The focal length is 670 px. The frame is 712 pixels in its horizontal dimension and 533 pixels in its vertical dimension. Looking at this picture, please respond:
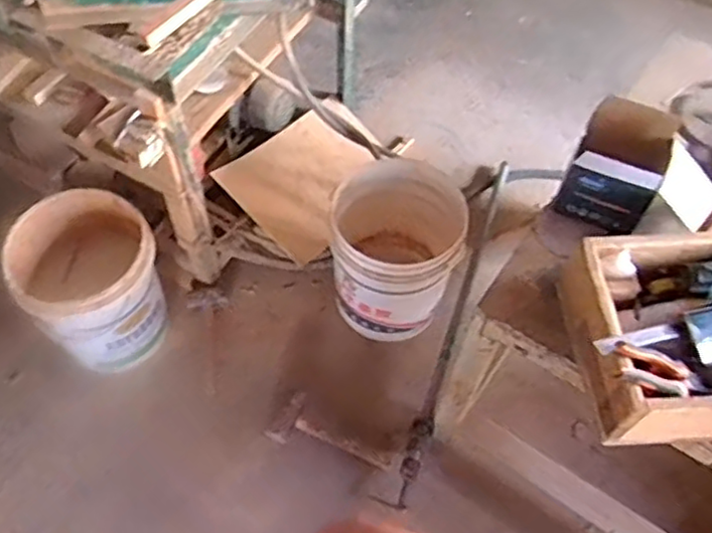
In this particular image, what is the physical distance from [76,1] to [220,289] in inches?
29.51

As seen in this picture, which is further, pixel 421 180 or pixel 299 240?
pixel 299 240

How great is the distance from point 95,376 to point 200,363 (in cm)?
24.7

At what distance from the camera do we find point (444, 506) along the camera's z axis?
1500mm

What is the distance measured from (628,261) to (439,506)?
2.538 ft

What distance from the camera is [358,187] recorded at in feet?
5.278

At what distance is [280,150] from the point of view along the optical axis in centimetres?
188.9

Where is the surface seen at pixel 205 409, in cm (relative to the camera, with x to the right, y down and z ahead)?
(-35.5, 33.9, 154.5)

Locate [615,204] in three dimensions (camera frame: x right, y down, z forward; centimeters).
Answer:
(40.3, -9.7, 109.1)

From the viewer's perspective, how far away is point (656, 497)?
154.6 cm

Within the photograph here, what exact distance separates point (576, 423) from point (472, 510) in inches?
12.46

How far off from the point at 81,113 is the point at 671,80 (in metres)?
1.249

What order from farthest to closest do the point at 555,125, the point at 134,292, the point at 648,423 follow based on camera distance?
the point at 555,125
the point at 134,292
the point at 648,423

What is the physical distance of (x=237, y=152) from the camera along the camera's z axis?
1915 mm

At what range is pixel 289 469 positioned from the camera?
1555mm

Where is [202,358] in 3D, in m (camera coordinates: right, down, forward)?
(-0.373, 0.224, 1.590)

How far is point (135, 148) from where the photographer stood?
3.845 ft

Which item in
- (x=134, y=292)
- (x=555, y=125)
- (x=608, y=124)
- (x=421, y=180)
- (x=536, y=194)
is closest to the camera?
(x=608, y=124)

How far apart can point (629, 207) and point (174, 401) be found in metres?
1.030

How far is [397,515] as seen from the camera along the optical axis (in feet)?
4.953

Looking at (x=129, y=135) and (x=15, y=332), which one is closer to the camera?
(x=129, y=135)

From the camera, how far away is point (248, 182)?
1.723m

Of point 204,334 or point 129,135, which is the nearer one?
point 129,135
